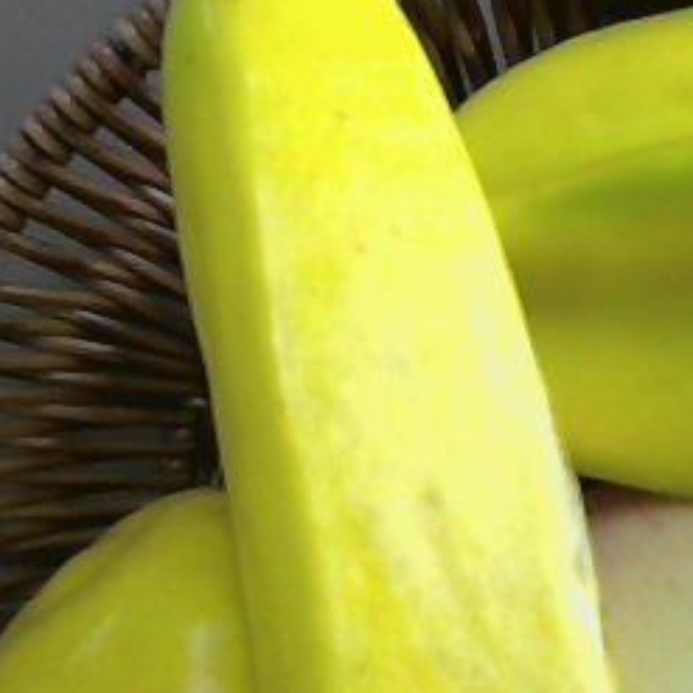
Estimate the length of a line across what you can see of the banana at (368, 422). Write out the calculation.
Physical size: about 3.7 cm
Edge pixels: (218, 445), (546, 396)
Size in pixels = sqrt((546 - 218)^2 + (445 - 396)^2) = 332 px
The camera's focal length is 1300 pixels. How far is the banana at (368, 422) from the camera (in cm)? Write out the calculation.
Distance from the camera = focal length * physical size / size in pixels = 1300 * 3.7 / 332 = 14.5 cm
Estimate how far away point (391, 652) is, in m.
0.133
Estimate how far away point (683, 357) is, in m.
0.166
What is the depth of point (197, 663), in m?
0.162
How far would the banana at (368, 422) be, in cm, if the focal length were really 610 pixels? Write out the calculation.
Distance from the camera = focal length * physical size / size in pixels = 610 * 3.7 / 332 = 6.8 cm
